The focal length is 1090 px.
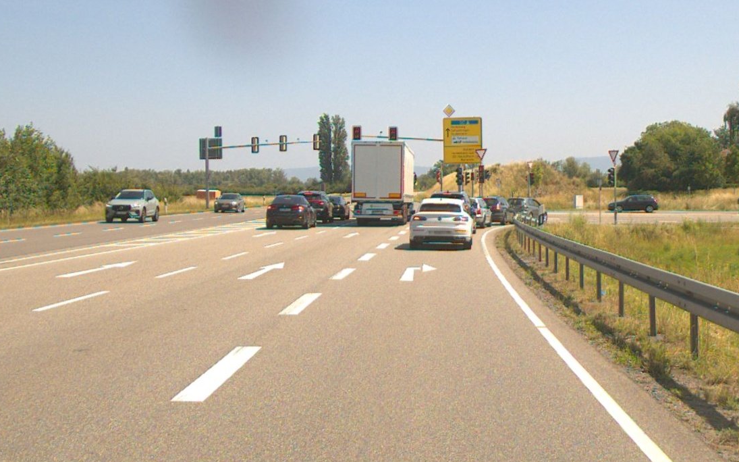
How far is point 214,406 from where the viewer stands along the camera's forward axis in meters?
8.13

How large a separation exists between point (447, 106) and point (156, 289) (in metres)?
57.8

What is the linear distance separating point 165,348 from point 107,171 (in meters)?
65.7

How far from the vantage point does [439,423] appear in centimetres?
744

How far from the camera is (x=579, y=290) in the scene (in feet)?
58.4

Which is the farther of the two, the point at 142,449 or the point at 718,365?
the point at 718,365

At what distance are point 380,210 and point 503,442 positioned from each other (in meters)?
46.3

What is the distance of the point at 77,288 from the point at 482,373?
10471 mm

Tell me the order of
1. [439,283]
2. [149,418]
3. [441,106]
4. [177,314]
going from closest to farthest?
[149,418] → [177,314] → [439,283] → [441,106]

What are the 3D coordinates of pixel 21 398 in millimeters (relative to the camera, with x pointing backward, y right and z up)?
(-8361, -2599, -1194)

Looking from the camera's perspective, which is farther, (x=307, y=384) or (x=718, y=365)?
(x=718, y=365)

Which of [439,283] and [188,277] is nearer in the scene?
[439,283]

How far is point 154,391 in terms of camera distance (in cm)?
875

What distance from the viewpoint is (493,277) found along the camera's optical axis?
20.8 meters

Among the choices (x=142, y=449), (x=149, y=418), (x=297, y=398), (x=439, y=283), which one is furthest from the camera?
(x=439, y=283)

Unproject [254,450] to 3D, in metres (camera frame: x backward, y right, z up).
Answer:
(-6.75, -0.70, -1.28)

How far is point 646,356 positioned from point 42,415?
5.44 meters

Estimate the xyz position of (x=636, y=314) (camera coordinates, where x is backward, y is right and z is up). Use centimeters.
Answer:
(-1410, 349, -104)

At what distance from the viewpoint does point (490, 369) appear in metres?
9.89

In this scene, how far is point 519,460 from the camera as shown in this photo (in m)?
6.40

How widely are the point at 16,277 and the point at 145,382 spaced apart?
12391mm

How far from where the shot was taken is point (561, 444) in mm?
6828

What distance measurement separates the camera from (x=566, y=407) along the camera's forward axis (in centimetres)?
794
